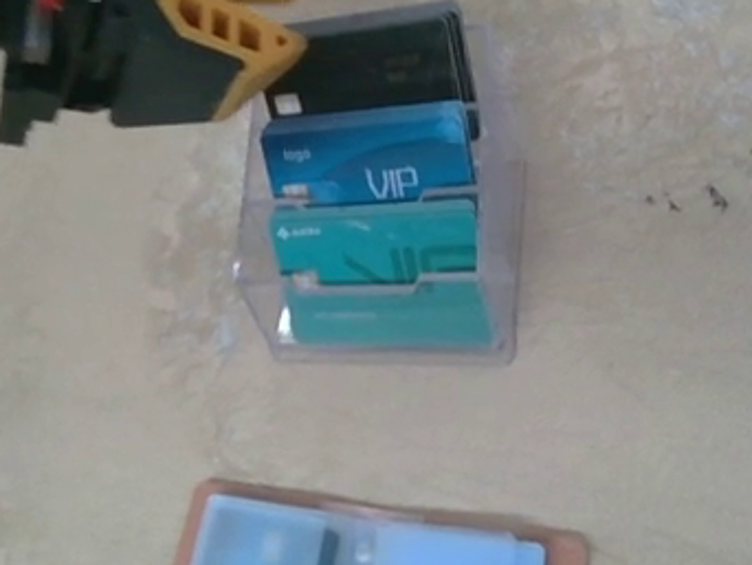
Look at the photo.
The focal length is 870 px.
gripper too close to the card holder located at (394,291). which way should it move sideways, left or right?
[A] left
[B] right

[A]

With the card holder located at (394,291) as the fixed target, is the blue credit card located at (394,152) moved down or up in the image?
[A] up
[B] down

[B]

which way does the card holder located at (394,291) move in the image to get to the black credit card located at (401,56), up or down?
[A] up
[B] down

[A]

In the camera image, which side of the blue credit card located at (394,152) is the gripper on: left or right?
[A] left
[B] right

[A]

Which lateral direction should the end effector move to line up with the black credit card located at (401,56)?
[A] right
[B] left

[A]

